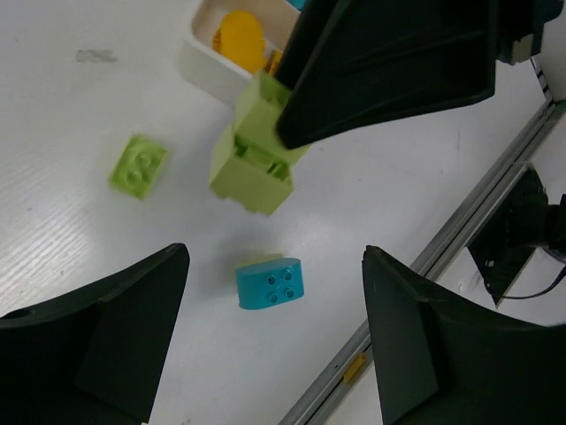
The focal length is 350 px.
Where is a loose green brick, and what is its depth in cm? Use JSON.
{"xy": [138, 167], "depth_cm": 28.7}
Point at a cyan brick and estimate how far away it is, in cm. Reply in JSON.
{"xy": [270, 283], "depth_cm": 29.6}
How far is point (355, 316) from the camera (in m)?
0.409
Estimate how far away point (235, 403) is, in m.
0.346
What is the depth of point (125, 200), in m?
0.298
